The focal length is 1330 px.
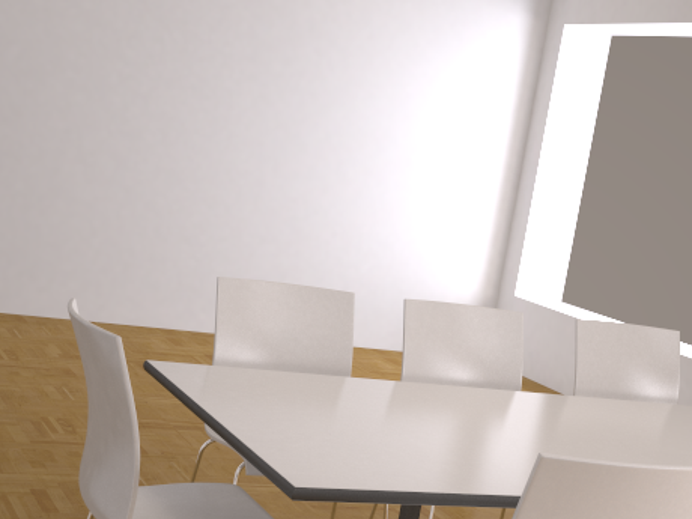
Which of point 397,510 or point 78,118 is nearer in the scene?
point 397,510

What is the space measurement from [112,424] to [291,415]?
52cm

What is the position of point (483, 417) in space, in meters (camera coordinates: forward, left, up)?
(3.74, -0.39, -0.45)

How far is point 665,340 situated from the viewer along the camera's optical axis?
4974 millimetres

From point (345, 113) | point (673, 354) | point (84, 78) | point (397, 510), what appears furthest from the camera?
point (345, 113)

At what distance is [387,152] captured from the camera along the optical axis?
30.3 ft

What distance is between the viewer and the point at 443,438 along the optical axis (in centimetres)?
337

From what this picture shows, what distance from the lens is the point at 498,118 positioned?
951 cm

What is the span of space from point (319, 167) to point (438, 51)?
1.16m

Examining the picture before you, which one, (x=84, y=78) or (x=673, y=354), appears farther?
(x=84, y=78)

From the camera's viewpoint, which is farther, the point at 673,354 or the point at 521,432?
the point at 673,354

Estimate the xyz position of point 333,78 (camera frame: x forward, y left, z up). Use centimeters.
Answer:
(900, 8, 119)

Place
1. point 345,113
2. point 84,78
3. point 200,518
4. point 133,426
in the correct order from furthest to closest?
1. point 345,113
2. point 84,78
3. point 200,518
4. point 133,426

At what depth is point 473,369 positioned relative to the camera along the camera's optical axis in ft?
15.2

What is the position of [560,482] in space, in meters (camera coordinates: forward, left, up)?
(2.43, -0.40, -0.41)

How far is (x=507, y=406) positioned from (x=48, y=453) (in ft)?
7.20

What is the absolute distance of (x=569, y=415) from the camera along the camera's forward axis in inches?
156

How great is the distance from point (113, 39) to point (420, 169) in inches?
88.4

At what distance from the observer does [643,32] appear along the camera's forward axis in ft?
29.3

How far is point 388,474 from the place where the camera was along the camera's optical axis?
115 inches

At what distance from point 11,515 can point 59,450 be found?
0.91m

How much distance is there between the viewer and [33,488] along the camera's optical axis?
487 centimetres

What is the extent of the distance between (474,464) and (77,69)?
19.0ft
